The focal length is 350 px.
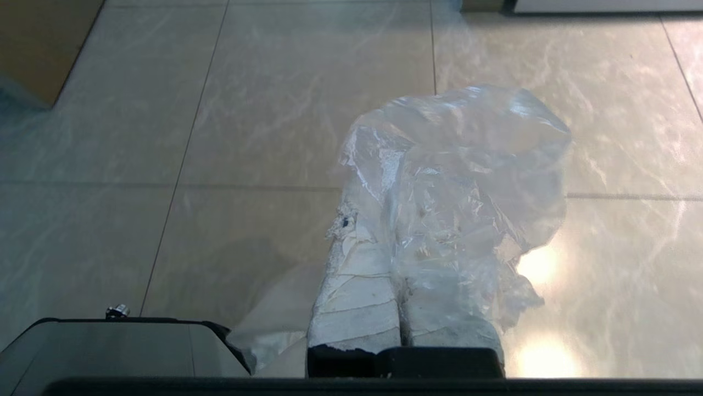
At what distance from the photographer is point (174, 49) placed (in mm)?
1014

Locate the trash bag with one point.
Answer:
(472,164)

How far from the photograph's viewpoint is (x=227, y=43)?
101.1 centimetres

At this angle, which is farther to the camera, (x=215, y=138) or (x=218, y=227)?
(x=215, y=138)

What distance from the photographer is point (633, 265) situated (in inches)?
27.47

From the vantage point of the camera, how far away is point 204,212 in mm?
799

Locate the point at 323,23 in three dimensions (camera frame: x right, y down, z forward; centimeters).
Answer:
(-8.1, -51.1, 102.0)

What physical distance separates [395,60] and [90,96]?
2.754 feet

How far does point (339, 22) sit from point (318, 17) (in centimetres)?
6.5

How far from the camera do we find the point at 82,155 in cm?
88.0

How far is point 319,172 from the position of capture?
0.824m

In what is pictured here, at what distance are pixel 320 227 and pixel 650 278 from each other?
2.196 feet

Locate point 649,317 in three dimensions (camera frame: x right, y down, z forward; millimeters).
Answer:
(564, 222, 658)

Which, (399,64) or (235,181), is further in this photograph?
(399,64)

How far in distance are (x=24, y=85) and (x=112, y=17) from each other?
1.176 ft

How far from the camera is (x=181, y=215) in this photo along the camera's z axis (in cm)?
79.9

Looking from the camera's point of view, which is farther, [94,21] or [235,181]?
[94,21]

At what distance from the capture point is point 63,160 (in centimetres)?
87.9
